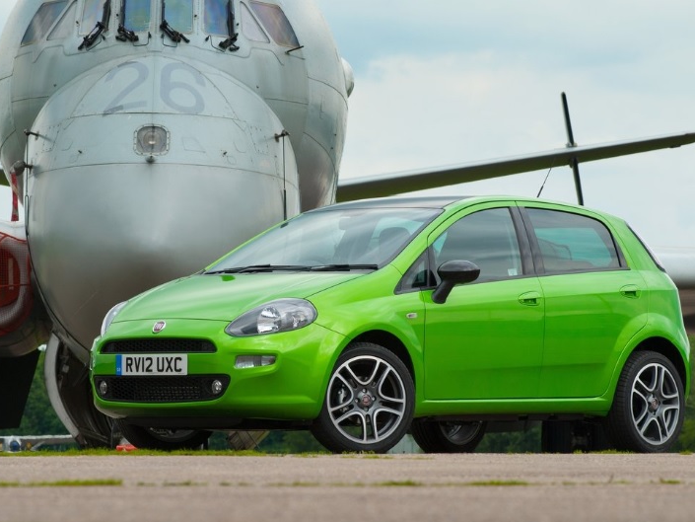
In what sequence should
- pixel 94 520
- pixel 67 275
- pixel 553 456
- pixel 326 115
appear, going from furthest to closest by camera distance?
pixel 326 115 > pixel 67 275 > pixel 553 456 > pixel 94 520

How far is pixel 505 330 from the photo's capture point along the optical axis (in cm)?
1759

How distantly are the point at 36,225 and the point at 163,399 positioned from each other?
26.9 feet

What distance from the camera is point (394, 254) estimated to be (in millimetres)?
16953

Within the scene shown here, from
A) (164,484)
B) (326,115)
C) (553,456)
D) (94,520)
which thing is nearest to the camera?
(94,520)

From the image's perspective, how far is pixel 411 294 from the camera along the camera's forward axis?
54.9 feet

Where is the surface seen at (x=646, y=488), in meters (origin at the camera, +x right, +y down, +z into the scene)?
(0.95, 0.72, 10.01)

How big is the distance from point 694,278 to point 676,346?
629 inches

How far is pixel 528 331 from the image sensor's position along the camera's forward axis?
58.5 feet

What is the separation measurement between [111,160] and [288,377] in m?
7.85

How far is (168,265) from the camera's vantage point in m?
21.9

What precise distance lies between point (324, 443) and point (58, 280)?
7735mm

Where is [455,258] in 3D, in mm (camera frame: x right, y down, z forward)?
(608, -17, 17702)

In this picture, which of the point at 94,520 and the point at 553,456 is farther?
the point at 553,456

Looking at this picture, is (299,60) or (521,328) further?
(299,60)

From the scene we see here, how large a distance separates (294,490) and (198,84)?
15.0m

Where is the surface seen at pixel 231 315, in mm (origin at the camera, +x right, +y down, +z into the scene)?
(-583, 272, 15821)

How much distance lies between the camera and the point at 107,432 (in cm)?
3157

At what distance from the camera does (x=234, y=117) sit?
24345 mm

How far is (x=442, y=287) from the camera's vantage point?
16890 millimetres

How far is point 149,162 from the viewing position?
23049mm

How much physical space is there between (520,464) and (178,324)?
3030 millimetres

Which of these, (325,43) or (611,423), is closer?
(611,423)
